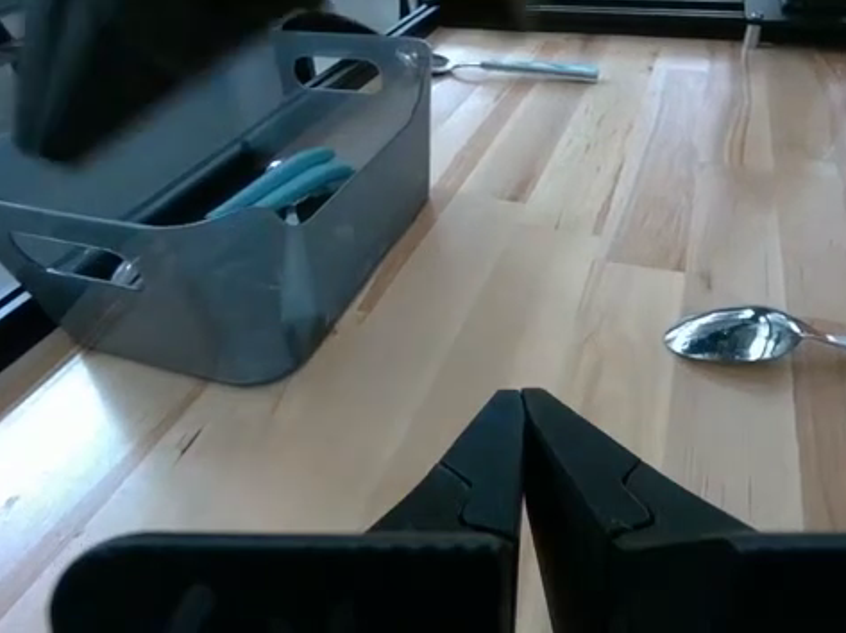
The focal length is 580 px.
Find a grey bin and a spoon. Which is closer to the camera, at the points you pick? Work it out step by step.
Grey bin: pixel (224, 313), depth ≈ 20.6 cm
Spoon: pixel (741, 335), depth ≈ 23.5 cm
Depths: 20.6 < 23.5
Answer: grey bin
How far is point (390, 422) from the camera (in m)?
0.218
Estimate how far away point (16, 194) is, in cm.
24.6
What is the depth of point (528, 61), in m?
0.497
